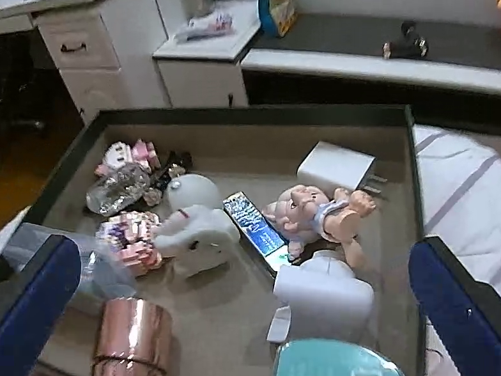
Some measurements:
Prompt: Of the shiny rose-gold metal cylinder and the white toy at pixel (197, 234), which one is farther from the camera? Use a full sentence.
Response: Measured from the camera, the farther of the white toy at pixel (197, 234) and the shiny rose-gold metal cylinder is the white toy.

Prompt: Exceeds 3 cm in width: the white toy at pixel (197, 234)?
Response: yep

